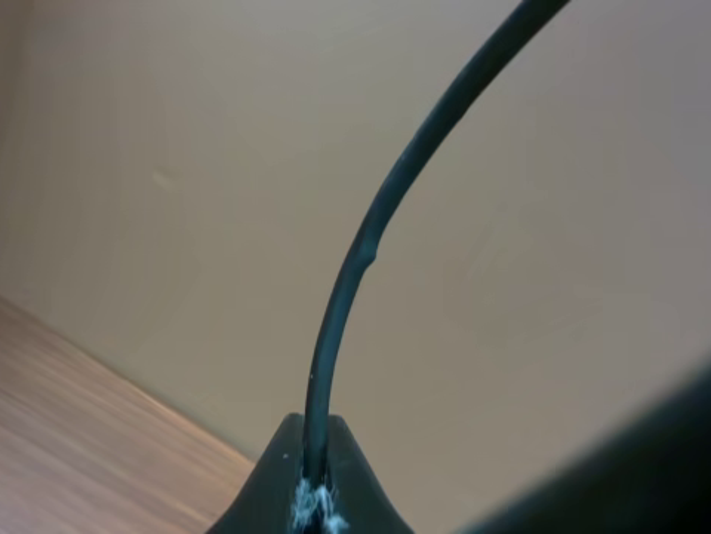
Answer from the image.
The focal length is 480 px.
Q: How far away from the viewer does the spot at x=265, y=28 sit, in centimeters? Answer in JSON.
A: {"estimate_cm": 39}
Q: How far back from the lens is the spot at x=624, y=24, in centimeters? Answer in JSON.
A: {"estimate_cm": 36}
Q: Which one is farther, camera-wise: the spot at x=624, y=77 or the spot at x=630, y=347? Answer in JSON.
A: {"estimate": "spot at x=630, y=347"}
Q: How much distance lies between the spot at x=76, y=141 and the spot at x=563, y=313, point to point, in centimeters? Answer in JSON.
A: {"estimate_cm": 49}
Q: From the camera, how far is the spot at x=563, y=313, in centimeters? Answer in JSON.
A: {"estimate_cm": 44}
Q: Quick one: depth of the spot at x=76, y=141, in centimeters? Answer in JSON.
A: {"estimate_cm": 45}
